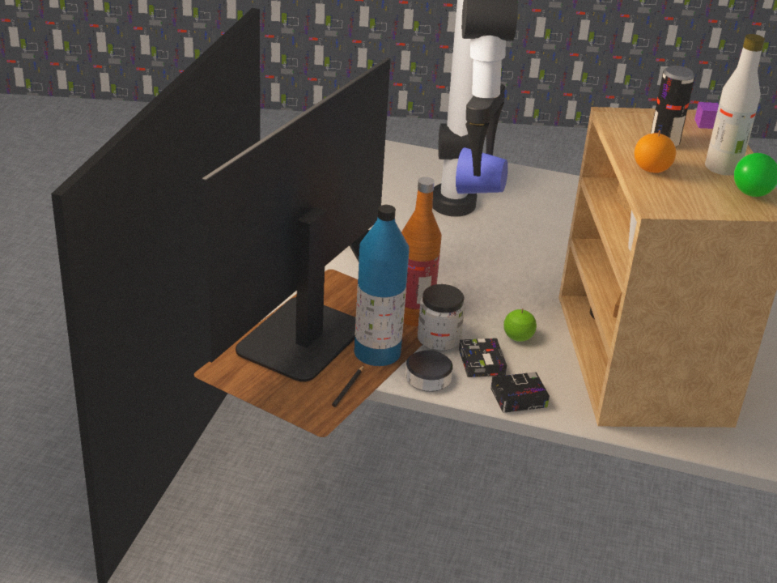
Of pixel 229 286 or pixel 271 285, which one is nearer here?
pixel 229 286

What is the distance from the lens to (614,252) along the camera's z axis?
200.1 cm

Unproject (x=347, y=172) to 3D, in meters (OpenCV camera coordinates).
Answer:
(-0.075, -0.219, 2.159)

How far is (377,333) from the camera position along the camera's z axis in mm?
2130

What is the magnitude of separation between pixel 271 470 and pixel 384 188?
0.79 m

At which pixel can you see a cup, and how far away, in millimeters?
(487, 177), 2118 millimeters

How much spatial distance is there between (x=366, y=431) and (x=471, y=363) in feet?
3.30

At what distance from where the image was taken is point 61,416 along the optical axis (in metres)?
3.09

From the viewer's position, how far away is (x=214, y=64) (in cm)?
263.1

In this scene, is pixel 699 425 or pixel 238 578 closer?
pixel 699 425

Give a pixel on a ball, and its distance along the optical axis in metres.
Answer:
(756, 174), 1.862 metres

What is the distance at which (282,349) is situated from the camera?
2.18 meters

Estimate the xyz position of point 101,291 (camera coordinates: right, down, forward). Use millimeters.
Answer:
(-562, -1, 2303)

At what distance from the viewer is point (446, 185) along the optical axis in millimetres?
2619

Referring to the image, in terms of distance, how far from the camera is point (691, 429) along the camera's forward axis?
2078 mm

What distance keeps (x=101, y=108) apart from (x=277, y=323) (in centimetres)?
260.9

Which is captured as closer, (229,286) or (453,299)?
(229,286)

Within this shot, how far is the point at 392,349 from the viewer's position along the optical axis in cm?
216.3

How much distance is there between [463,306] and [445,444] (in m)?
0.96
